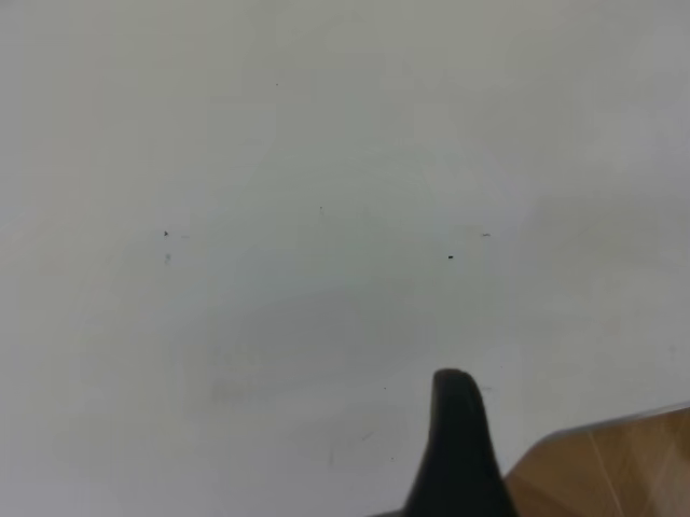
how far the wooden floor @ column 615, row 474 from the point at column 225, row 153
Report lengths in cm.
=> 36.0 centimeters
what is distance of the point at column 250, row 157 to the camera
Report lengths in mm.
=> 524 millimeters
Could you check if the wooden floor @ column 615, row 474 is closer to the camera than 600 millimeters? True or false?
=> true
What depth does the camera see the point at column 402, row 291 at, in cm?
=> 46.7 centimeters
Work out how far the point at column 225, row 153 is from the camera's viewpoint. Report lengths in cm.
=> 52.6 centimeters
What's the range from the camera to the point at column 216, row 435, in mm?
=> 431 millimeters
